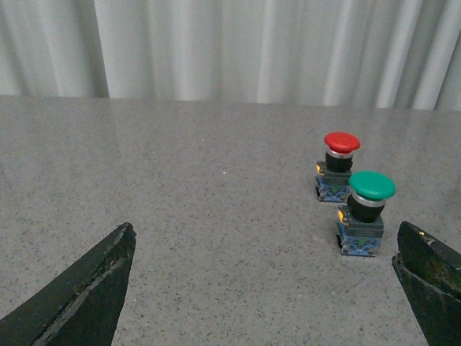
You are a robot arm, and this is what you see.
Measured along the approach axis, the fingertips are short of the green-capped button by 0.144m.
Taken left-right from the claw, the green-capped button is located 0.110m right.
